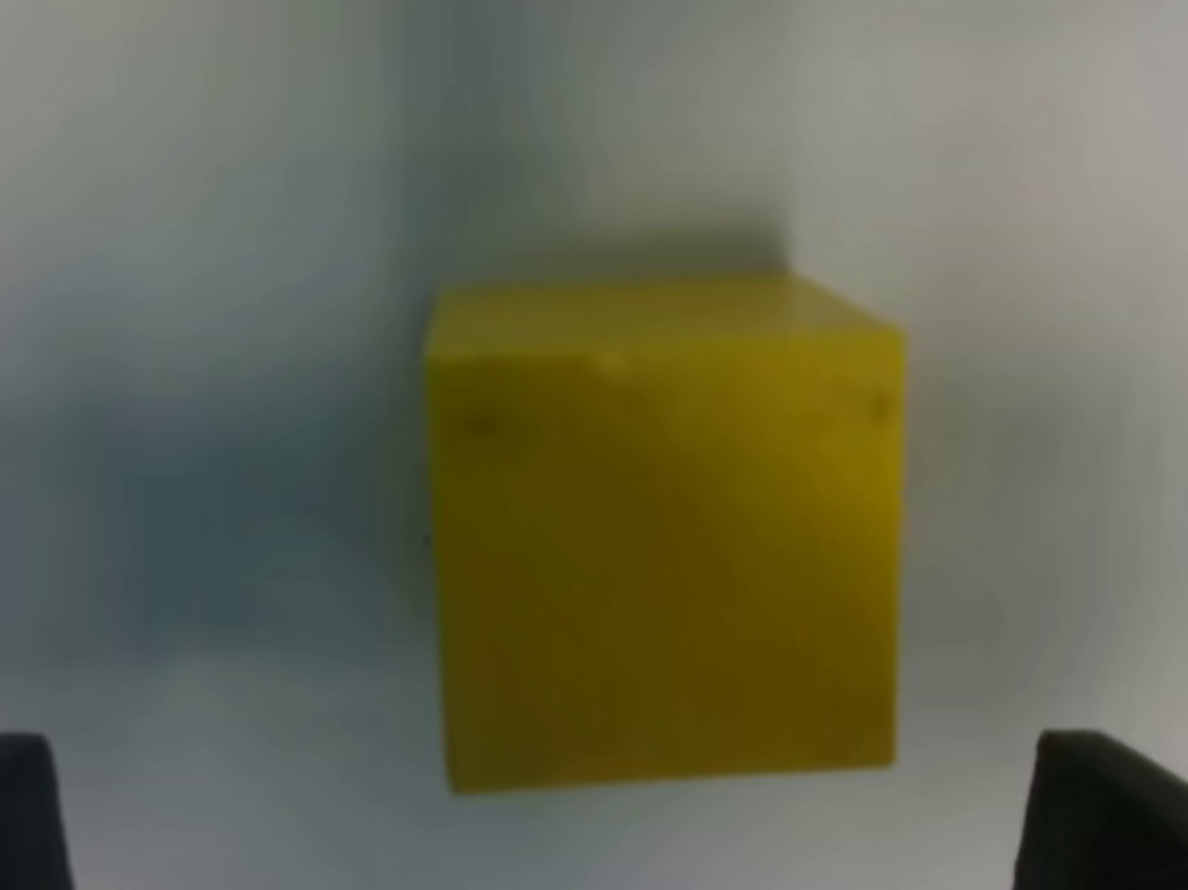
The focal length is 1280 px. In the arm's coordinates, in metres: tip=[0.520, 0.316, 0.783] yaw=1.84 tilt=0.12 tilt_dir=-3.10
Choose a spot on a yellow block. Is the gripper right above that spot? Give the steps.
Yellow block: pixel (658, 529)
Going straight down, the gripper lands at: (558, 777)
Error right in the image ≈ 0.008 m
Error up in the image ≈ 0.027 m
Image right, in the arm's axes = (cos(yaw), sin(yaw)) = (cos(1.84), sin(1.84)) = (-0.266, 0.964)
Image up, in the arm's axes = (-sin(yaw), cos(yaw)) = (-0.964, -0.266)
Move = error right × image right + error up × image up = 0.008 × (-0.266, 0.964) + 0.027 × (-0.964, -0.266) = (-0.028, 0.001) m
Goal = tip + move = (0.520, 0.316) + (-0.028, 0.001) = (0.492, 0.317) m
Length of the move = √((-0.028)² + 0.001²) = 0.028 m
Lined up (within 0.02 m)? 0.028 ≥ 0.02, so no
